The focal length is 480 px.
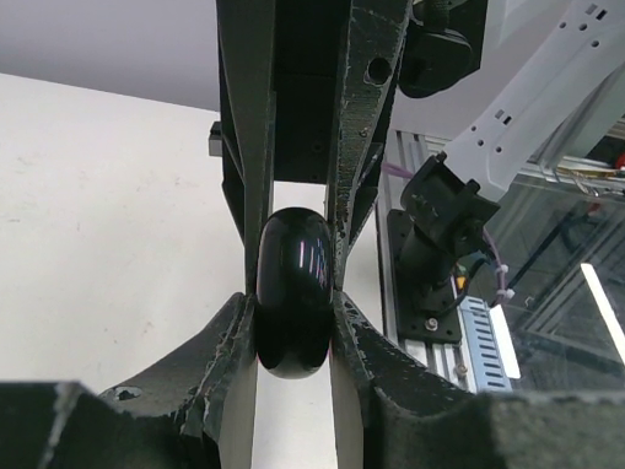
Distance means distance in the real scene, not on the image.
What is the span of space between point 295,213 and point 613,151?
906mm

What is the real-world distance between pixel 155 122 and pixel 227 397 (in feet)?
2.21

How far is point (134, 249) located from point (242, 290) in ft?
0.42

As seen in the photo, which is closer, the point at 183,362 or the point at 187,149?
the point at 183,362

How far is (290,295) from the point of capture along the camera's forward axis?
0.12 metres

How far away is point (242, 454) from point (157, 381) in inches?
1.41

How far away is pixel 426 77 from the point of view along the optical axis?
0.29 meters

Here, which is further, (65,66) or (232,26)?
(65,66)

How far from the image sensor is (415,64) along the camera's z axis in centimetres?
27.8

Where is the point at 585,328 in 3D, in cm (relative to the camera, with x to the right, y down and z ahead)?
(32.1, 11.1, 57.4)

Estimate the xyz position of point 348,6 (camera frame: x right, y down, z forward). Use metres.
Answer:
(0.013, -0.081, 0.173)

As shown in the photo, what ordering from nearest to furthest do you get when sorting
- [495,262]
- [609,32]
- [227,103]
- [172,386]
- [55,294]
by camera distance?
[172,386], [227,103], [609,32], [55,294], [495,262]

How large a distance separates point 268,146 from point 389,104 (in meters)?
0.06

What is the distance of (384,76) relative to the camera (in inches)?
6.38

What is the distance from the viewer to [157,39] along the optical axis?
0.71 meters

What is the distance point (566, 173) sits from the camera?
31.63 inches

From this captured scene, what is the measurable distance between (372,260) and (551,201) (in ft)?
1.14

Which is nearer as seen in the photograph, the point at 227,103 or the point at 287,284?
the point at 287,284

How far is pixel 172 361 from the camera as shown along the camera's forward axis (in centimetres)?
9.0

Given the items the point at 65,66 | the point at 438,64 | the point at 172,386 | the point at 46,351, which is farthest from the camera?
the point at 65,66

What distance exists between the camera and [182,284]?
0.50m

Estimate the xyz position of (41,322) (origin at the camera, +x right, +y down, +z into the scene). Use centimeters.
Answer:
(-25.3, 8.2, 43.5)

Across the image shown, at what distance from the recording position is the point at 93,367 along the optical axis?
16.33 inches
